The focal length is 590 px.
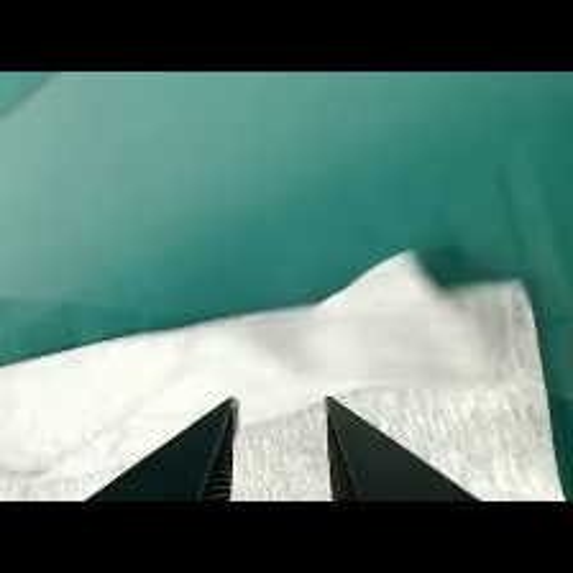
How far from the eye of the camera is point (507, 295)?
9.42 inches

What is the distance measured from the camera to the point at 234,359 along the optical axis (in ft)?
1.01

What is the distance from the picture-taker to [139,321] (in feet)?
1.16

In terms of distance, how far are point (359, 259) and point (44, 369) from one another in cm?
23.0

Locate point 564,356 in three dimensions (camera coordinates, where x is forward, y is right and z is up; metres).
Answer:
(0.228, 0.122, -0.015)

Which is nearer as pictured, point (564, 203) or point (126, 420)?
point (564, 203)

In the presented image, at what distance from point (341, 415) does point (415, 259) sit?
11.0 centimetres

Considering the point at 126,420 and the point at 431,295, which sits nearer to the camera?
the point at 431,295

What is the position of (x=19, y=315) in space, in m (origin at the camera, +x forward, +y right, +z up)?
(0.419, -0.164, 0.002)

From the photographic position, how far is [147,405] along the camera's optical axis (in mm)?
341

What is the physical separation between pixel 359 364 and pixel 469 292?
0.187ft

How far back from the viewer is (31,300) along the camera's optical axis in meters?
0.41

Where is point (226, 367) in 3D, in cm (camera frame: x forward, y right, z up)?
(31.0, -1.2, -2.6)

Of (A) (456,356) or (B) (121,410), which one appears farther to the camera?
(B) (121,410)

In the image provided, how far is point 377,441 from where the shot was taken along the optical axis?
0.16m

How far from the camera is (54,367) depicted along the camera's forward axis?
387 mm

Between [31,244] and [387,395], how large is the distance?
0.28 meters

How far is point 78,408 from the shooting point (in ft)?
1.22

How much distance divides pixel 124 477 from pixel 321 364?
0.15 m

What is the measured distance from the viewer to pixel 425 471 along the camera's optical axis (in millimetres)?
138
